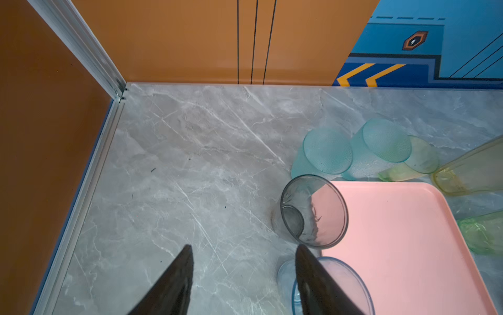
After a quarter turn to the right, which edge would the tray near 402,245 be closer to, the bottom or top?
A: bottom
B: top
A

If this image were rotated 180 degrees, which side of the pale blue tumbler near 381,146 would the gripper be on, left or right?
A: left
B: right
B

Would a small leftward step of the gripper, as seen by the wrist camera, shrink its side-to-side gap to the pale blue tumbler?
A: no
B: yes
A

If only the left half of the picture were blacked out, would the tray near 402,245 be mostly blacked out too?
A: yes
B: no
B

